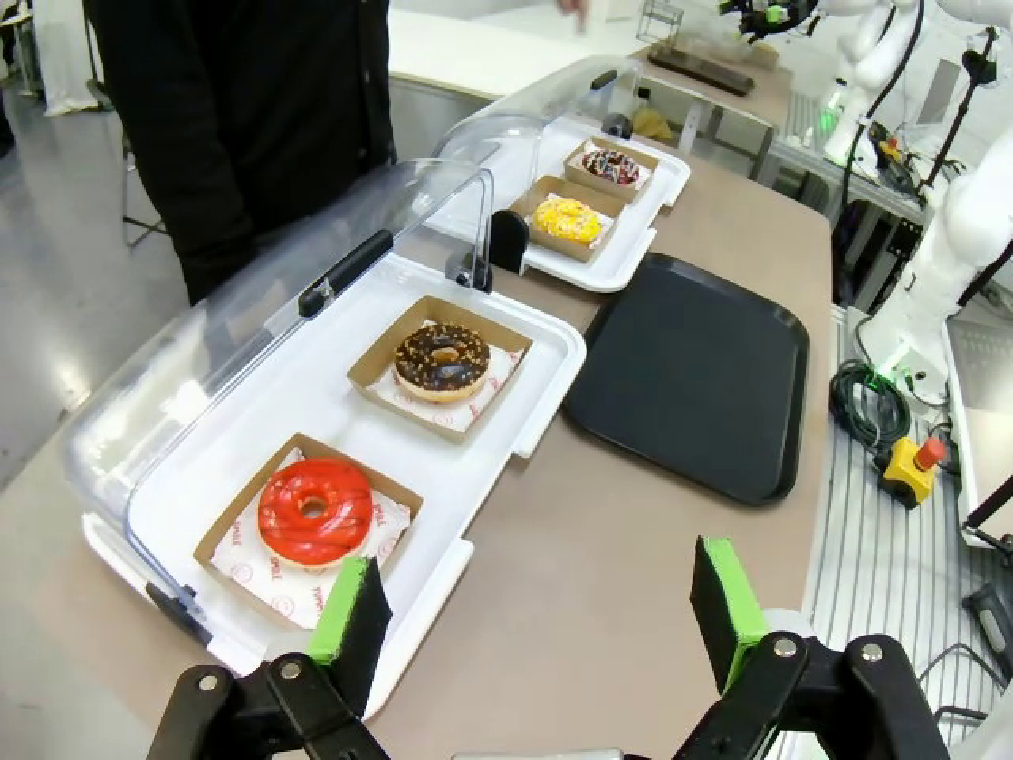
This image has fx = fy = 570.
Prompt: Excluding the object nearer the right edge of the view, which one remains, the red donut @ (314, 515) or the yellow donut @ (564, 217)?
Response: the red donut

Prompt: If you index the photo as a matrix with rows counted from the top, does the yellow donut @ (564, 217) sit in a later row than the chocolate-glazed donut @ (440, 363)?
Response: no

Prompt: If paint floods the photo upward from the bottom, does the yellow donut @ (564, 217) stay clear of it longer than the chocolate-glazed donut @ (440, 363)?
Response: yes

